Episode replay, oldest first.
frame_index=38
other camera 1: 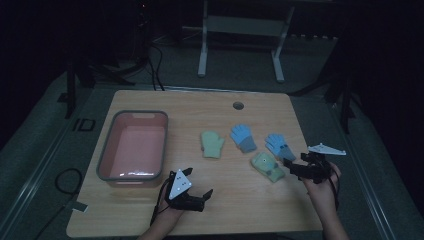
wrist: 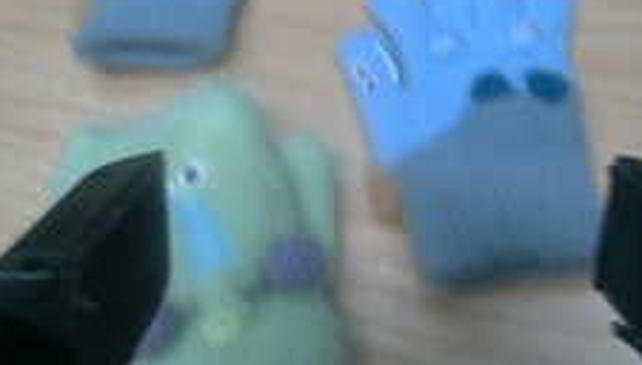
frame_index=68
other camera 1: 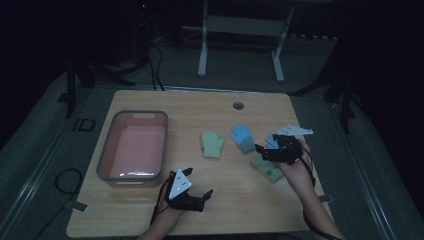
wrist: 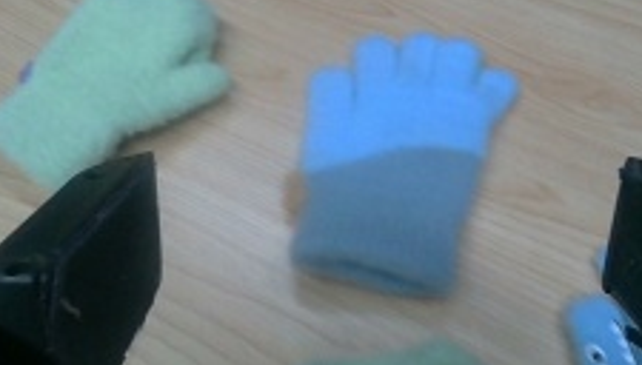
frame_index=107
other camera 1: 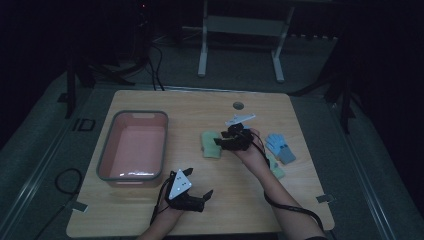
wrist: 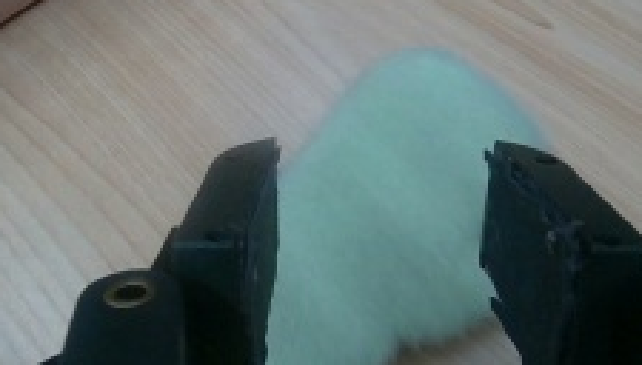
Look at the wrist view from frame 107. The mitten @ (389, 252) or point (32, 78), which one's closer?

the mitten @ (389, 252)

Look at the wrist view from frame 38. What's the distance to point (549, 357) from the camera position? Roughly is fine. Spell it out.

one hundred seventy-one millimetres

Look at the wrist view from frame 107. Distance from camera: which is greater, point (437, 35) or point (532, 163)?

point (437, 35)

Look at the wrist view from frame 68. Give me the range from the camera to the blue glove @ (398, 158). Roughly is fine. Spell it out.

two hundred forty-two millimetres

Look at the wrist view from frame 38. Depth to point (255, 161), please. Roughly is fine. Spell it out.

one hundred eighty-five millimetres

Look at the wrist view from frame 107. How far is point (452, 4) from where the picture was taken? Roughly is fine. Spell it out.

two hundred thirty-nine millimetres

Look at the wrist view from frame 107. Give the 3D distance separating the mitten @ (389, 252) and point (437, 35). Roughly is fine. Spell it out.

ninety-eight millimetres

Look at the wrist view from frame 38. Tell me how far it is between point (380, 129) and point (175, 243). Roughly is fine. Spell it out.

seventy-six millimetres

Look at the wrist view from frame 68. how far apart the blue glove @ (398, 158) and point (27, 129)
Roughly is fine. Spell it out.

one hundred forty-nine millimetres

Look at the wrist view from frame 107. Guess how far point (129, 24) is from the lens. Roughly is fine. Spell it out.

two hundred forty-four millimetres

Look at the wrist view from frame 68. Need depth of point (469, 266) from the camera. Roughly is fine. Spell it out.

two hundred thirty millimetres

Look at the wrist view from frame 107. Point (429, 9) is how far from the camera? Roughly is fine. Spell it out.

two hundred thirty-nine millimetres

